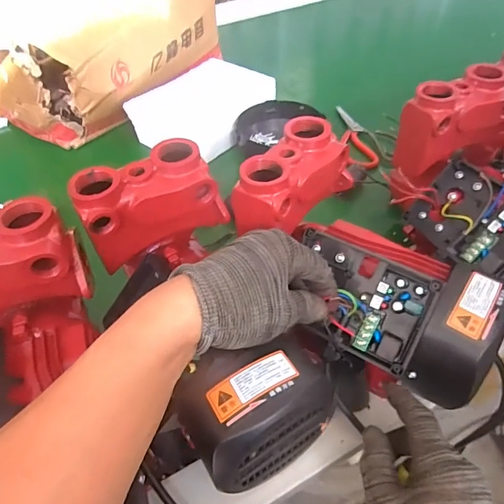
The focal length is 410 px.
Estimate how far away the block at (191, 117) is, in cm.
73.3
